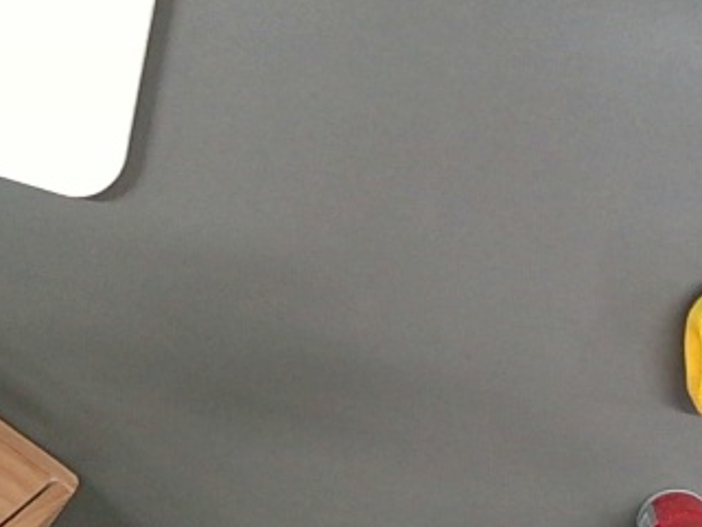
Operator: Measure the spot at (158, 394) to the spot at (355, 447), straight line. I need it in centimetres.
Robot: 13.9 cm.
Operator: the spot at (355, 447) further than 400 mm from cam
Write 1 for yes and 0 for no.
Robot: 1
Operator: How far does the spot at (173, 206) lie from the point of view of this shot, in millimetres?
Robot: 564 mm.
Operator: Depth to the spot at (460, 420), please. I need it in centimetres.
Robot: 56.4 cm.
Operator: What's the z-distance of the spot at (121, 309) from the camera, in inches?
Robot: 23.0 in.
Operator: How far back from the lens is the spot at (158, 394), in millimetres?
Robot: 593 mm.
